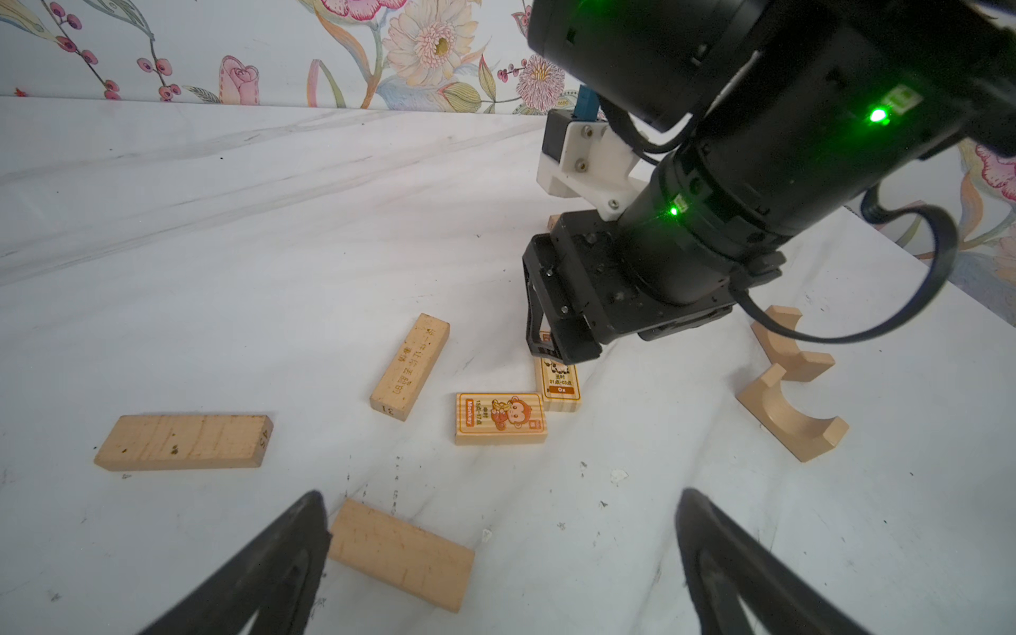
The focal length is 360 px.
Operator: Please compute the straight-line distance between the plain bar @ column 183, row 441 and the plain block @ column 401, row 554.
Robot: They're about 13.5 cm apart.
